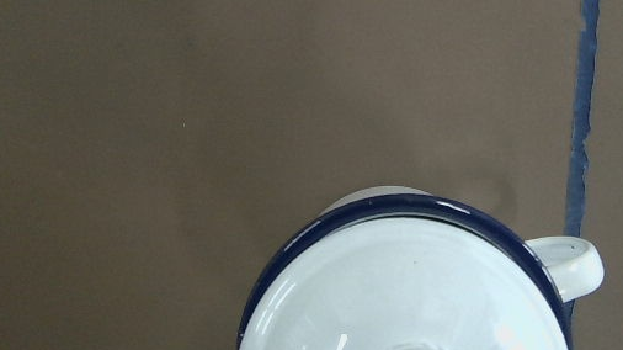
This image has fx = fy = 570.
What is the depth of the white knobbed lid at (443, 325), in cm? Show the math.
Actual span ≈ 9.3 cm
Endpoints: (246, 325), (559, 325)
Apparent span = 559 − 246 = 313 px
Depth = focal length × actual span ÷ apparent span = 570 × 9.3 ÷ 313 = 16.9 cm
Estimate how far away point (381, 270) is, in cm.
16.4
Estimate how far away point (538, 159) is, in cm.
28.7
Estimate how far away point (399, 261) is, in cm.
16.5
